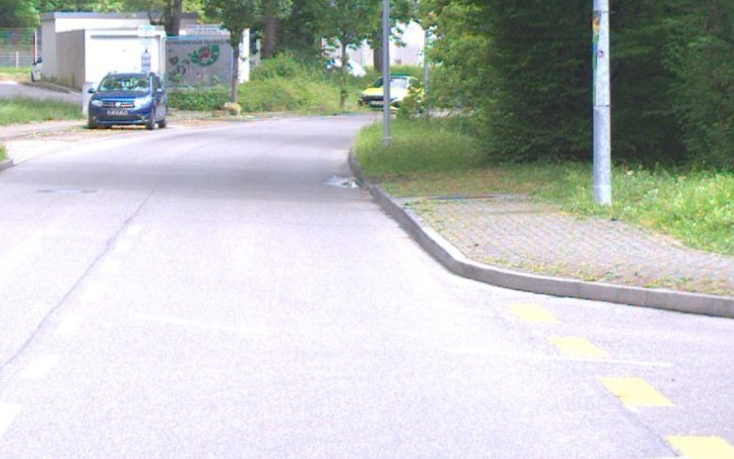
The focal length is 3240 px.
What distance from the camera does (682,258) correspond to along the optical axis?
26199 mm

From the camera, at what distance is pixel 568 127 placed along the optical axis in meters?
48.8

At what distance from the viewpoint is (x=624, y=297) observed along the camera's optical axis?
23.9m

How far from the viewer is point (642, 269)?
25.3m

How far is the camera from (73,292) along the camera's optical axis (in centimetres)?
2364

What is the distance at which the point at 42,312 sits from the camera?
21778mm

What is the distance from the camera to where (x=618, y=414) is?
1584cm

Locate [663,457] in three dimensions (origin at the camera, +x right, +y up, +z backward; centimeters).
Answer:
(126, -96, -1383)

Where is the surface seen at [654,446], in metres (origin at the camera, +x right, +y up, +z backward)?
(1.26, -0.94, -14.30)

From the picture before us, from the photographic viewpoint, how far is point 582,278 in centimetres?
2468

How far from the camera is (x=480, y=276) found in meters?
26.7
